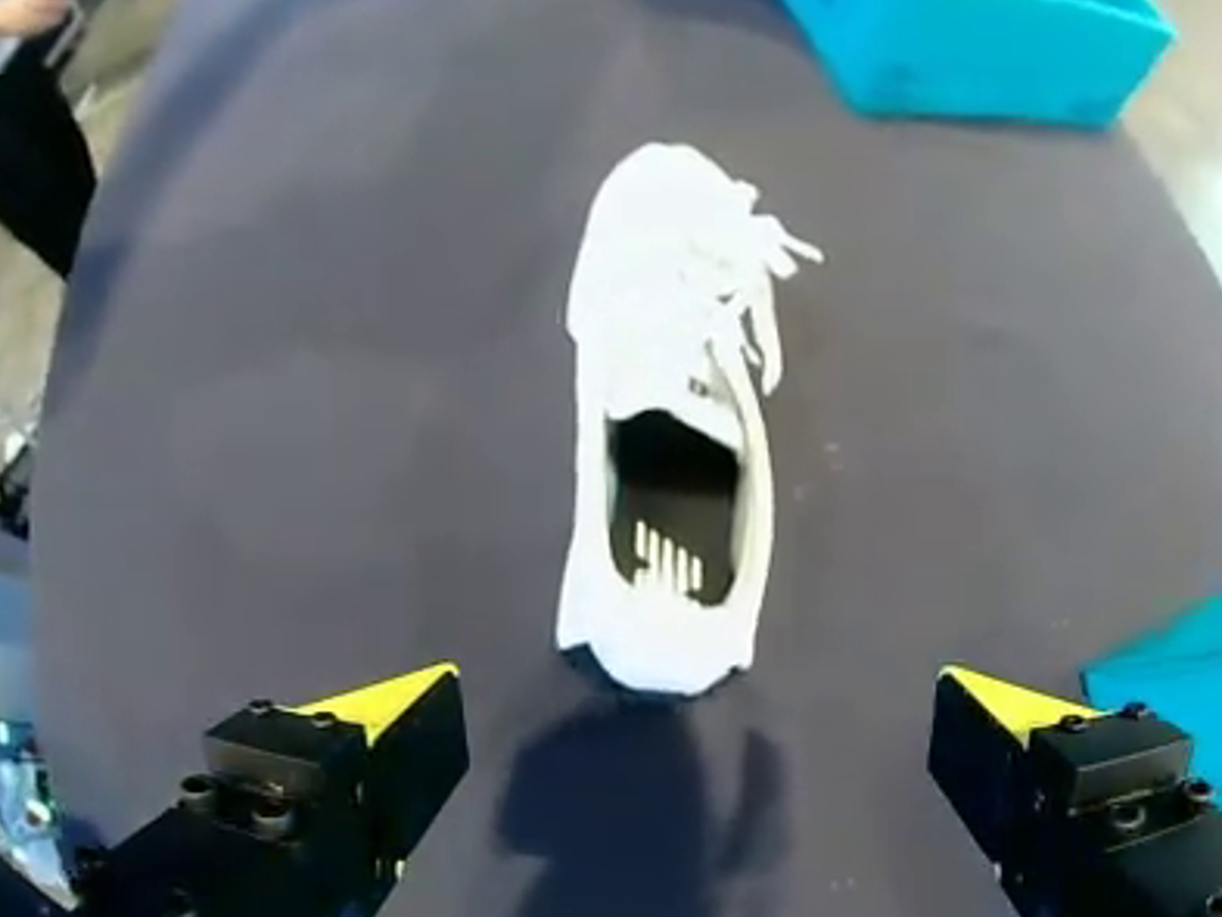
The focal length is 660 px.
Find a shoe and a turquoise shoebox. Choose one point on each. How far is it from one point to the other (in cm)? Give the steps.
Shoe: pixel (670, 315), depth ≈ 25.3 cm
Turquoise shoebox: pixel (1043, 35), depth ≈ 37.9 cm
Difference across the image ≈ 37.6 cm
Depth difference = 37.9 - 25.3 = 12.6 cm
Straight-line distance = √(difference across the image² + depth difference²) = √(37.6² + 12.6²) = 39.7 cm
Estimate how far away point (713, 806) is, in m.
0.279
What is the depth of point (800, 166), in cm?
42.1
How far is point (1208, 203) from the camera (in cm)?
50.3
